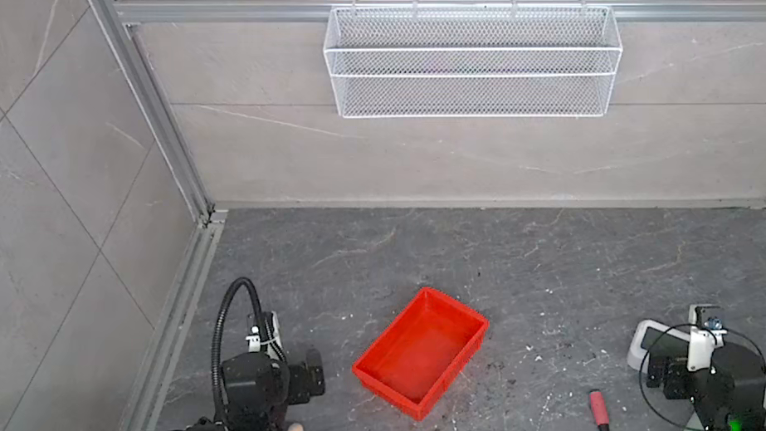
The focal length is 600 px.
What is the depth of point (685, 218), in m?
1.22
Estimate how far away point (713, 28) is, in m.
0.99
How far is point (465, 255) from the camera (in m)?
1.15
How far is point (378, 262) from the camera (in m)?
1.15
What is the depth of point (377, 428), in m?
0.93
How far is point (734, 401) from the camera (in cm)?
72.2
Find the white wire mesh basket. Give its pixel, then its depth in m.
(378, 59), 0.921 m
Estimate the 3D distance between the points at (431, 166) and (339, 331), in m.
0.38
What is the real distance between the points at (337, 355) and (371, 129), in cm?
42.7
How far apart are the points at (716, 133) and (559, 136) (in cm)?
29.5
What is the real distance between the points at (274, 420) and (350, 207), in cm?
56.8
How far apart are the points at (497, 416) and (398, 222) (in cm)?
45.6
